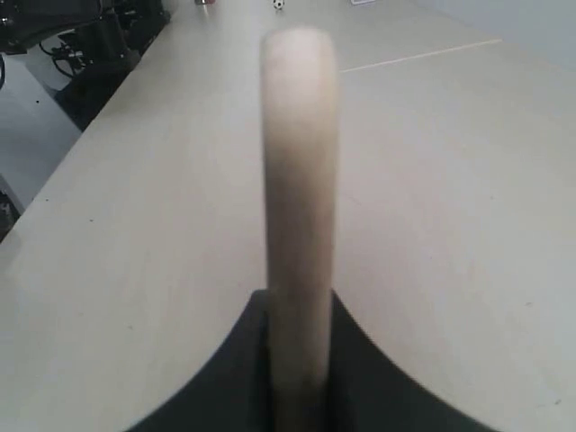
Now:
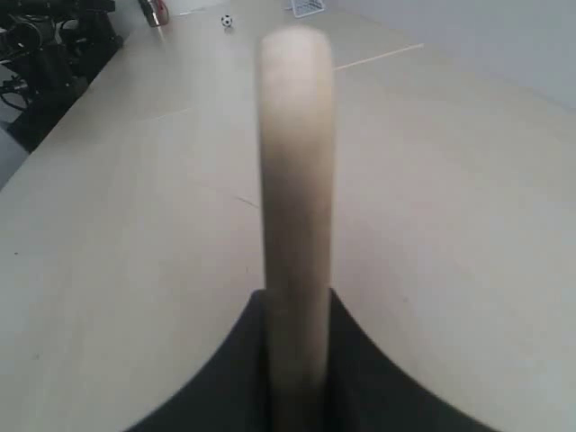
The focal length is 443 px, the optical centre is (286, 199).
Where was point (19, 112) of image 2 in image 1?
[68, 81]
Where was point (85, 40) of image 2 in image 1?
[133, 12]
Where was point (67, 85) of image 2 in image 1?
[121, 56]
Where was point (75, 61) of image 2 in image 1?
[124, 34]
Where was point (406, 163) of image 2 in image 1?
[502, 161]
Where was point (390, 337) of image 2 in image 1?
[518, 343]
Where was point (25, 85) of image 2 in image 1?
[80, 53]
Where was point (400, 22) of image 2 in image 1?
[472, 16]
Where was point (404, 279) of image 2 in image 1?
[523, 283]
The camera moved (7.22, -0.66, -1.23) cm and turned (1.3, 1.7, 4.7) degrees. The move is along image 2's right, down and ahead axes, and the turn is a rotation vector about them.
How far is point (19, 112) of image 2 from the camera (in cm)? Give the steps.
Same point in image 1: (68, 81)
Lens distortion: small
Without the rotation = (68, 81) rotated by (-1.3, -1.7, -4.7) degrees = (44, 109)
Parallax in x = 44 - 19 = 25 px
Pixels from centre = 44 - 286 = -242 px
Depth = (focal length × move right - pixels from centre × move ahead) / parallax = (443 × 7.22 - (-242) × (-1.23)) / 25 = (3198.46 - 297.66) / 25 = 2900.8 / 25 = 116.0 cm
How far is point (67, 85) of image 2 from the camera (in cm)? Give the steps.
Same point in image 1: (121, 56)
Lens distortion: small
Without the rotation = (121, 56) rotated by (-1.3, -1.7, -4.7) degrees = (96, 80)
Parallax in x = 96 - 67 = 29 px
Pixels from centre = 96 - 286 = -190 px
Depth = (focal length × move right - pixels from centre × move ahead) / parallax = (443 × 7.22 - (-190) × (-1.23)) / 29 = (3198.46 - 233.7) / 29 = 2964.76 / 29 = 102.2 cm
